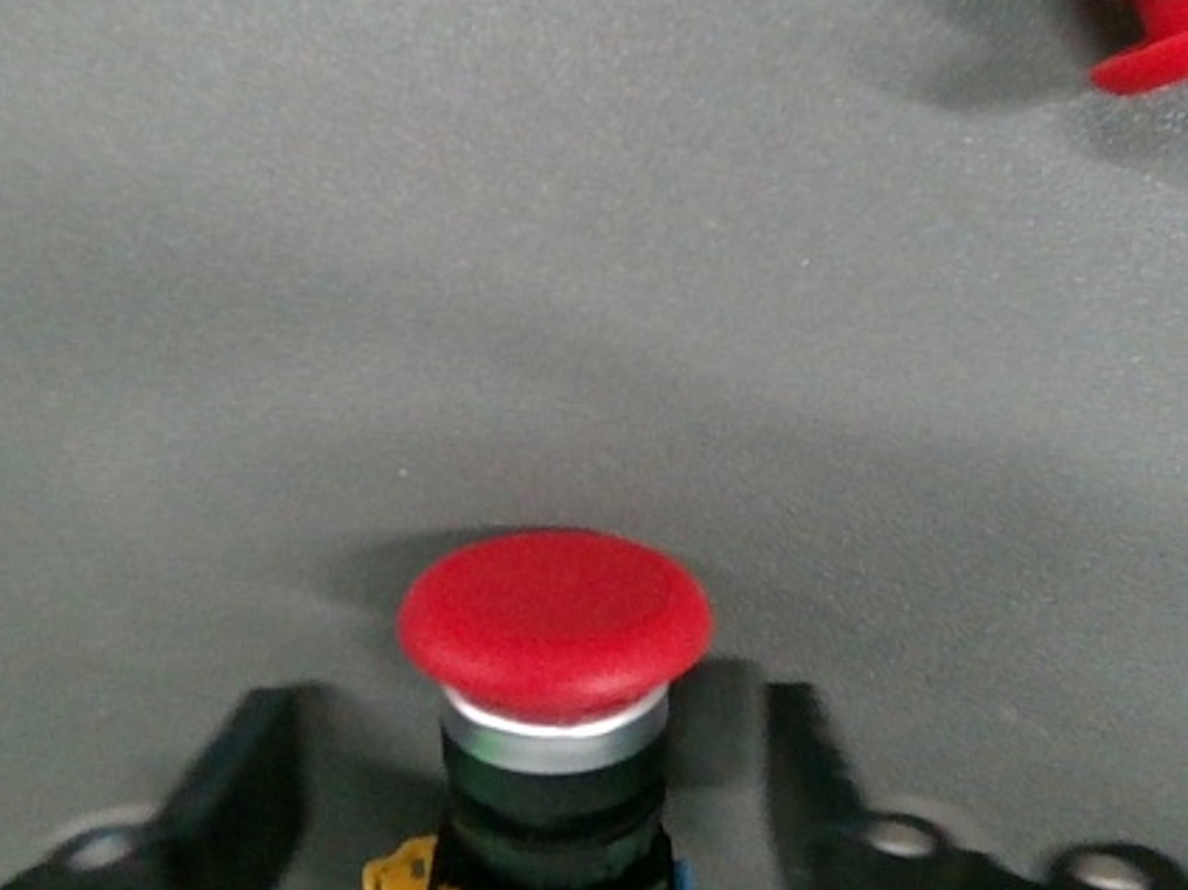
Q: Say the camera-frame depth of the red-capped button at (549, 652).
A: approximately 12.5 cm
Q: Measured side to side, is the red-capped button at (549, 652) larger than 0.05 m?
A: no
